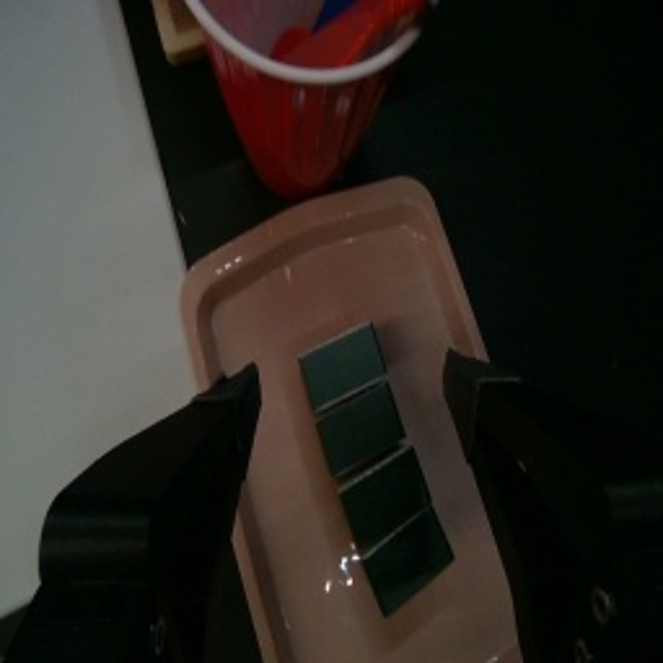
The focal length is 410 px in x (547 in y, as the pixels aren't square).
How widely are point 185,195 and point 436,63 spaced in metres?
0.174

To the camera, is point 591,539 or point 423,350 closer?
point 591,539

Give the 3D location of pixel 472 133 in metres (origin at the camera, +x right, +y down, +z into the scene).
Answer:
(0.089, -0.096, 0.260)

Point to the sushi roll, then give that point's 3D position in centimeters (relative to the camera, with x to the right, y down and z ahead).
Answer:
(376, 472), at (2.1, 5.1, 19.8)

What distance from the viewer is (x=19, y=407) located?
206mm

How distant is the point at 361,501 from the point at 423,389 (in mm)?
62

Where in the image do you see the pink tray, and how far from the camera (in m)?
[312, 260], 0.235 m

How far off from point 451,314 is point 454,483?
2.77 inches

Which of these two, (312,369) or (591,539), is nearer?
(591,539)

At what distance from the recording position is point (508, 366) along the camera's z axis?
237mm

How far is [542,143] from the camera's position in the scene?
265mm

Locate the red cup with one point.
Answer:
(306, 94)

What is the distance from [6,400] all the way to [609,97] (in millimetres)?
394

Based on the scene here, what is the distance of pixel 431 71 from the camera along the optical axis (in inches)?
10.45

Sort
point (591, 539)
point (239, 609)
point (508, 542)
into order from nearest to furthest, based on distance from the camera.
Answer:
point (591, 539), point (508, 542), point (239, 609)

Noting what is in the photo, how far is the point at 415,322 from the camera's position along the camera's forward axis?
23.4cm

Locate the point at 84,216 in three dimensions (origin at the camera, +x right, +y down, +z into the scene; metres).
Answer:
(-0.140, -0.049, 0.225)

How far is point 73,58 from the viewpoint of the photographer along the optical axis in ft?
0.787

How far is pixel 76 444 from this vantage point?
20.6 centimetres

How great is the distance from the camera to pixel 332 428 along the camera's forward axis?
7.95 inches
